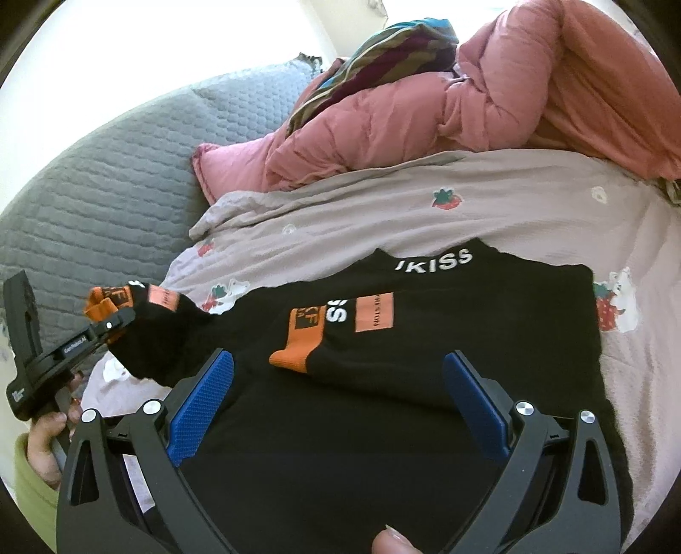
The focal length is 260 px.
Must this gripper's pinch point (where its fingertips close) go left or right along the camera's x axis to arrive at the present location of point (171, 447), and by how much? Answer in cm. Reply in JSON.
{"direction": "left", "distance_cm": 5.2}

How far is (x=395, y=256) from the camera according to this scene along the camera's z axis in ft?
1.13

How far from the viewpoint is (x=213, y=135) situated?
32.07 inches

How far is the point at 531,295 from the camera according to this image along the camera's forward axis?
0.21m

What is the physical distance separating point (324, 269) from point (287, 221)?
0.721 ft

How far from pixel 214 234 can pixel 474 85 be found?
2.400ft

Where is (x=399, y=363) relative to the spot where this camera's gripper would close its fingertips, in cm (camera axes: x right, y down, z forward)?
(5.2, 3.6, 8.7)

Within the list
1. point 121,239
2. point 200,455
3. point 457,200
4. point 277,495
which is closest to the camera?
point 277,495

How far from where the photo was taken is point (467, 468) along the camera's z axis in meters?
0.13

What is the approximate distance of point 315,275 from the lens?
1.258 ft

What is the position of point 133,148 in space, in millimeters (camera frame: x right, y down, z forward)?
(-664, -425, 565)

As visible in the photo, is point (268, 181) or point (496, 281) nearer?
point (496, 281)

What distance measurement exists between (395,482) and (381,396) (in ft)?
0.25

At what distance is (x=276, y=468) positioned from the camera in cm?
17.1

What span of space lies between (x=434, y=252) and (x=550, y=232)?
0.554 feet

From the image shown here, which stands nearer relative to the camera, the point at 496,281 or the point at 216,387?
the point at 216,387

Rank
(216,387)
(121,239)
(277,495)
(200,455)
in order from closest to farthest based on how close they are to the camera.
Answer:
(216,387) → (277,495) → (200,455) → (121,239)

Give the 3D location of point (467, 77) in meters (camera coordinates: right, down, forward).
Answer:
(0.258, -0.404, 0.355)

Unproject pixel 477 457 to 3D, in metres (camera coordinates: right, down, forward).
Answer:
(0.100, 0.127, 0.135)

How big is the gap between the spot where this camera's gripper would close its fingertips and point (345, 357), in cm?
11.7

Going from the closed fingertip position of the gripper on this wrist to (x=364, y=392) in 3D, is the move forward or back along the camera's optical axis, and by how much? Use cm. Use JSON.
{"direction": "forward", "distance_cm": 7.9}

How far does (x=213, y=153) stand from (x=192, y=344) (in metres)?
0.75

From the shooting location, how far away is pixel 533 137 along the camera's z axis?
1.179 feet

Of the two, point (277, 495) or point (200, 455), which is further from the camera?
point (200, 455)

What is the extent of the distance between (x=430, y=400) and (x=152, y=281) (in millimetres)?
779

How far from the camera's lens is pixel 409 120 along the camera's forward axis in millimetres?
427

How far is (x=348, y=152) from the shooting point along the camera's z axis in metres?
0.50
